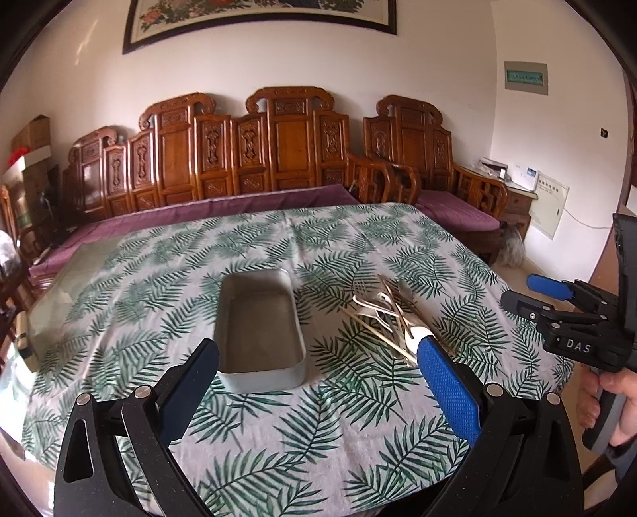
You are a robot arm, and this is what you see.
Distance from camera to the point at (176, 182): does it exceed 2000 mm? No.
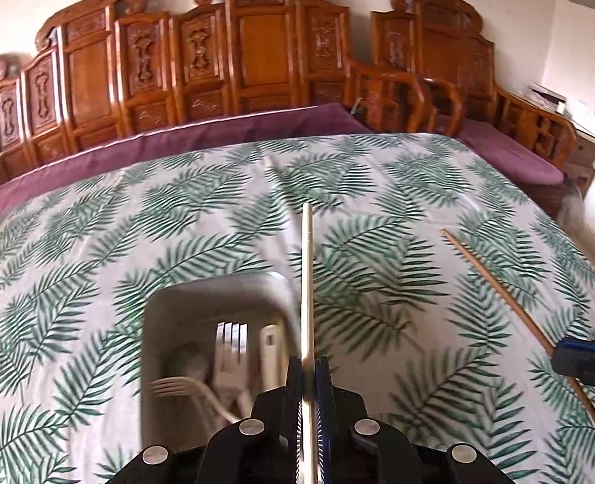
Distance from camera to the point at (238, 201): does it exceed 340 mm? Yes.
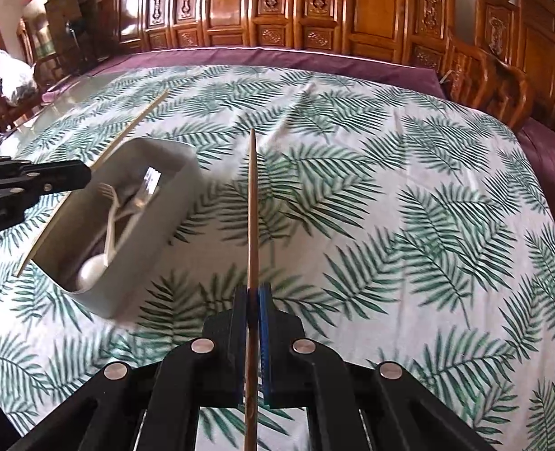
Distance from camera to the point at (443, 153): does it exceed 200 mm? Yes.
